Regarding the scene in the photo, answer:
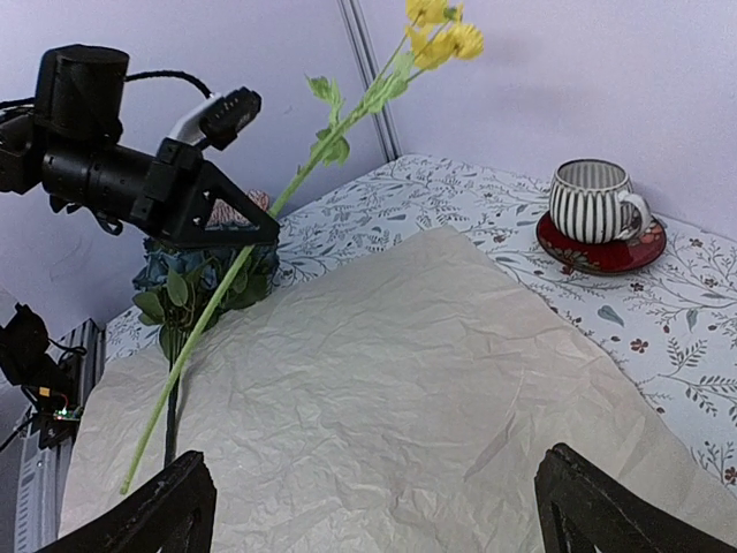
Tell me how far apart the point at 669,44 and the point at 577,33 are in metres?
0.124

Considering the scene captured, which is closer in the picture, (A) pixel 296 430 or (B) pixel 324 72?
(A) pixel 296 430

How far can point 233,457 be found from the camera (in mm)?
305

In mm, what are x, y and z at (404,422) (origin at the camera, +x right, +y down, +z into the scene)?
(27, 118, 299)

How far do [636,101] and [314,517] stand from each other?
21.31 inches

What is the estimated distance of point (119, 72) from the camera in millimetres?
212

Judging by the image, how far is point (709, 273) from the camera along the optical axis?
1.023 feet

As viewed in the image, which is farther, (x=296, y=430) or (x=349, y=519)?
(x=296, y=430)

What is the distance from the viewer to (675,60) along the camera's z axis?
29.7 cm

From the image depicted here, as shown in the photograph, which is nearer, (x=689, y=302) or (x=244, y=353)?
(x=689, y=302)

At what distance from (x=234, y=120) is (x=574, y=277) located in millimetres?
362

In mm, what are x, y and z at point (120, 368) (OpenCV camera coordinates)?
(-350, 131, 464)

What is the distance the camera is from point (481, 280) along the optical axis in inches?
16.40

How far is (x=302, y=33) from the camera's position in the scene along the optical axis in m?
0.663

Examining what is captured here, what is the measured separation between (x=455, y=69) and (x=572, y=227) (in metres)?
0.367

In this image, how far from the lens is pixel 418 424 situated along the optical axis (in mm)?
293

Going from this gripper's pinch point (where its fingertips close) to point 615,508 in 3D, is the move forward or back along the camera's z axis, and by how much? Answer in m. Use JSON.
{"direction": "back", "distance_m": 0.035}

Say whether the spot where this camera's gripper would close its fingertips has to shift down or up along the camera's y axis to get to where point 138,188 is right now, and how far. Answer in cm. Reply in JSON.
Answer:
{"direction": "up", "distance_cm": 11.4}

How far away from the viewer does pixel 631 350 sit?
0.284 m

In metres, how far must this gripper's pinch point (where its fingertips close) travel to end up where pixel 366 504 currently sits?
0.185

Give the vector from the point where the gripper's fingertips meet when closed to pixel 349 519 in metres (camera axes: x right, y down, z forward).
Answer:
(-0.016, 0.117, 0.142)

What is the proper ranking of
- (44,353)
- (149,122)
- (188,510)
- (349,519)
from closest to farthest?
(188,510) < (349,519) < (44,353) < (149,122)

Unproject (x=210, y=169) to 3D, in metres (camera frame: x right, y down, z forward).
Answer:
(-0.118, -0.077, 0.265)

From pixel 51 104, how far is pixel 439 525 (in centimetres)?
39.7

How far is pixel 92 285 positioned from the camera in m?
0.616

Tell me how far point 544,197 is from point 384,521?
18.64 inches

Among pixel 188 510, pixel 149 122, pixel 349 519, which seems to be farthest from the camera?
pixel 149 122
